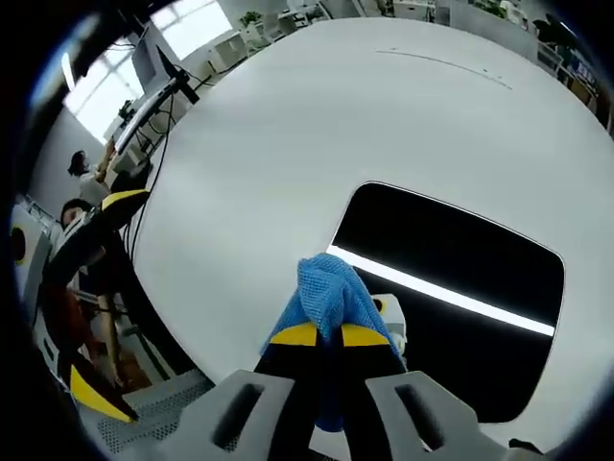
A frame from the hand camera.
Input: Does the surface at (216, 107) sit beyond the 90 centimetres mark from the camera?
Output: no
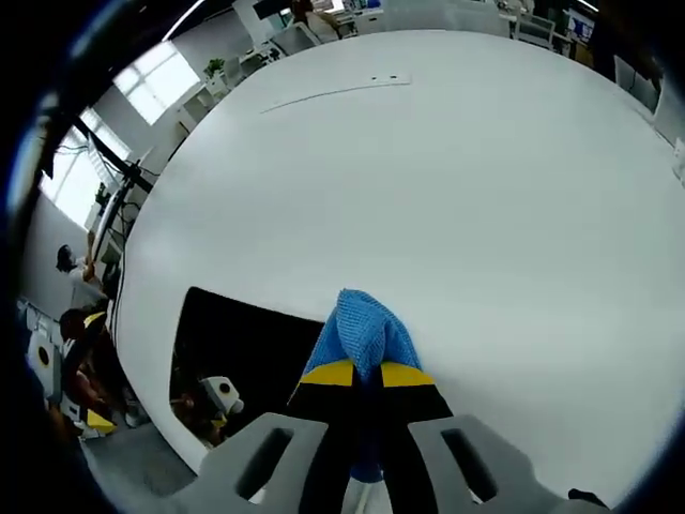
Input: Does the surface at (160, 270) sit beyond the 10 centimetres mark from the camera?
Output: yes
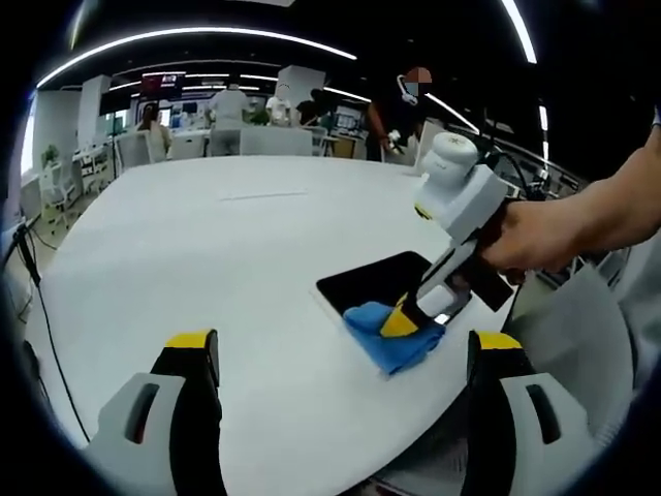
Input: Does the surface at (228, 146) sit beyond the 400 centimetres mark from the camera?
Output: no
